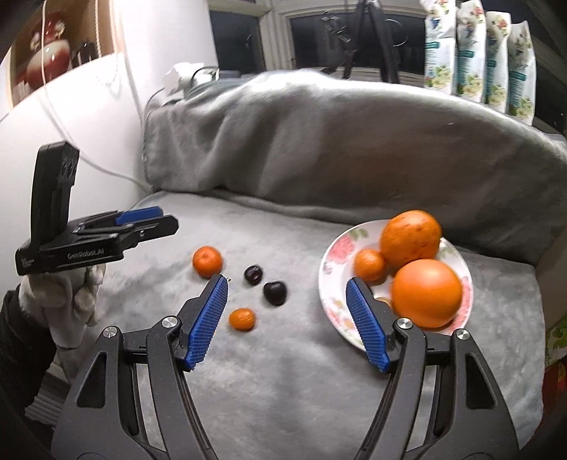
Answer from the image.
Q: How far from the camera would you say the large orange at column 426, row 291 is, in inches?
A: It's about 6.0 in away.
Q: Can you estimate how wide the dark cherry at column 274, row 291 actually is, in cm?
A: It measures about 2.5 cm.
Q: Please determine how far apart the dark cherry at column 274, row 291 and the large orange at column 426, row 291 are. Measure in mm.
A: approx 151 mm
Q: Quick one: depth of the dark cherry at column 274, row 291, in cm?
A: It's roughly 22.4 cm from the lens.
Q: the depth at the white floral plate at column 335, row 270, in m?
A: Close to 0.227 m.
